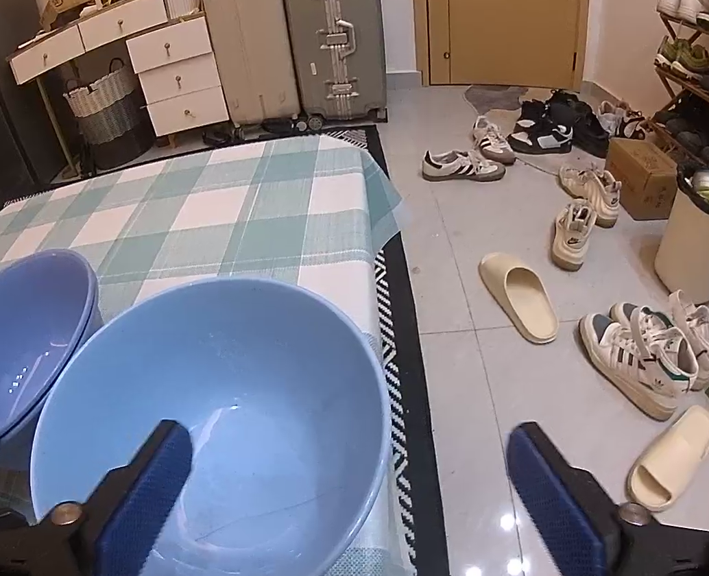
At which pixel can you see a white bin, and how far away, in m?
[700,244], 0.849 m

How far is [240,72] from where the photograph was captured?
1706 millimetres

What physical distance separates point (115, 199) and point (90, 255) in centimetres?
14.0

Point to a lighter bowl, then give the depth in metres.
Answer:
(220, 443), 0.246 metres

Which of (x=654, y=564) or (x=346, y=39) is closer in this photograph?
(x=654, y=564)

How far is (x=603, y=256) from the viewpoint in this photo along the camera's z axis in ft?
3.721

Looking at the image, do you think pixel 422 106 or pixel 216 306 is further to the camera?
pixel 422 106

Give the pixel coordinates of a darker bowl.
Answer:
(7, 347)

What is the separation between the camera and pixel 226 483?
0.231m

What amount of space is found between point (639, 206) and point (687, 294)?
418 millimetres

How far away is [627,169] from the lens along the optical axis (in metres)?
1.271

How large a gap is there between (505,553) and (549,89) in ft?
8.765

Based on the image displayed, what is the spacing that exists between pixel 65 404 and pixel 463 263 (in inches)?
42.30

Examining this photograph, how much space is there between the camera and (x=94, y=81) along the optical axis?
1.627 m

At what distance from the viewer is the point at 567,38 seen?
2.085 m

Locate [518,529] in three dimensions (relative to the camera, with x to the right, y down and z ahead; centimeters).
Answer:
(29.9, 43.0, 62.6)

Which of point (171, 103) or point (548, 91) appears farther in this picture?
point (548, 91)

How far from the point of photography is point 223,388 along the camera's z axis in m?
0.261

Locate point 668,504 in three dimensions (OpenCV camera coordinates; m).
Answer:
(0.623, 0.411, 0.571)

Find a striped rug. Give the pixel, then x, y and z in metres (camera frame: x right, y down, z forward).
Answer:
[412,388], at (0.119, 0.205, 0.840)

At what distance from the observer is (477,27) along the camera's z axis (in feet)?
6.847
